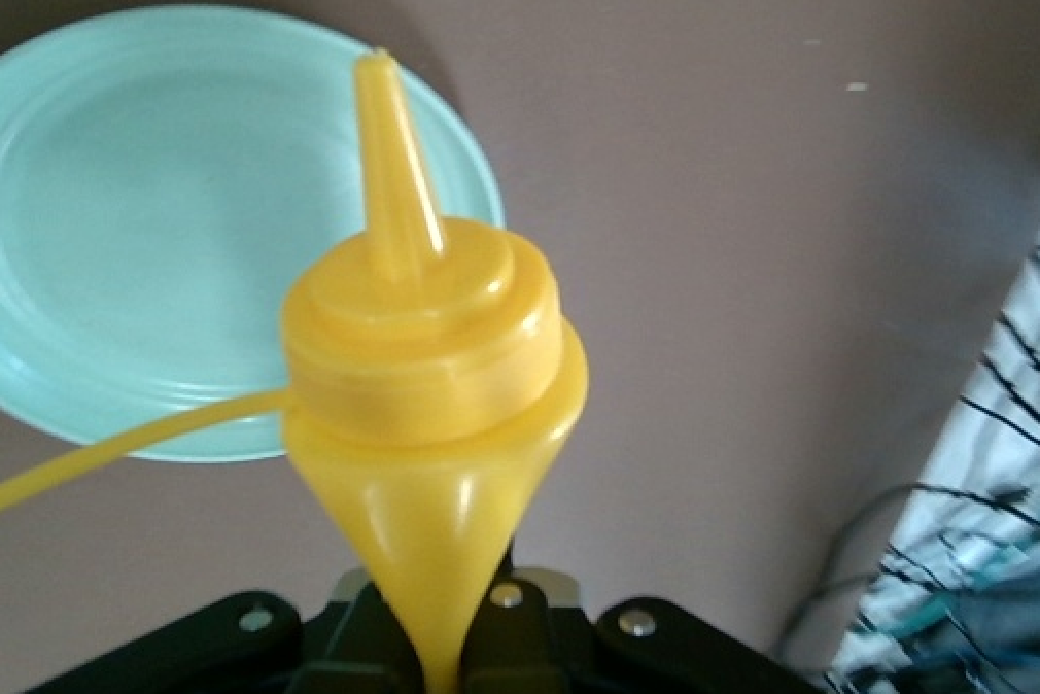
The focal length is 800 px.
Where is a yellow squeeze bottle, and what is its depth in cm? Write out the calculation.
Pixel: (433, 355)
Endpoints: (287, 357), (563, 440)
Apparent span = √((563 - 287)² + (440 - 357)²) = 288 px
Real span ≈ 3.8 cm
Distance = focal length × real span / apparent span = 800 × 3.8 / 288 = 10.6 cm
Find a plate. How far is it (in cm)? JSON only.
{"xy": [108, 213], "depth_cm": 27.8}
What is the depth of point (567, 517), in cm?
49.4
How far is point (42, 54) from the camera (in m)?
0.224
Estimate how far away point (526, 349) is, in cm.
10.2
